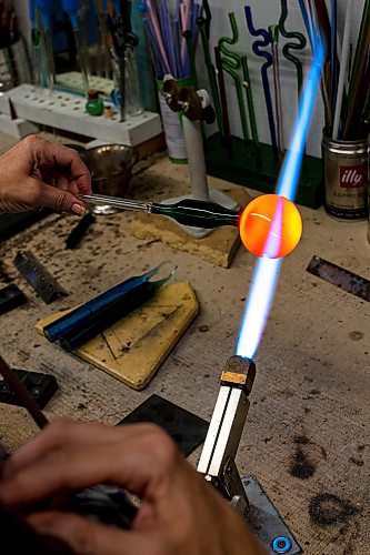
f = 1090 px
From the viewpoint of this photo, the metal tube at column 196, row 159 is 1.58 m away.
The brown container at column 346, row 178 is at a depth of 1.52 m.
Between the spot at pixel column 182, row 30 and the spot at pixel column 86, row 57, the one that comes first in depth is the spot at pixel column 182, row 30.
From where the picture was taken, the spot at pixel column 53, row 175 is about 1.42 m away.
